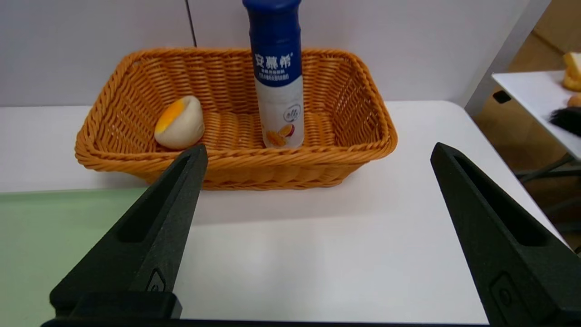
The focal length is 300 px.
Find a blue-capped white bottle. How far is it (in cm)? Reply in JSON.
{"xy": [273, 14], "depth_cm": 23.4}
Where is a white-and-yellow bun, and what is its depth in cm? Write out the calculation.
Location: (180, 123)
Endpoints: (162, 145), (200, 106)
Size in pixels = √((200 − 162)² + (145 − 106)²) = 54 px
Real size ≈ 6.5 cm
Distance from the camera = focal length × real size / size in pixels = 300 × 6.5 / 54 = 36.1 cm
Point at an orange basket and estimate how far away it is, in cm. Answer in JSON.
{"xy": [160, 75], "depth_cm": 38.5}
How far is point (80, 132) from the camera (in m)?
0.268
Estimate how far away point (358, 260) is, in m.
0.300
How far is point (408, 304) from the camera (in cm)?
27.2
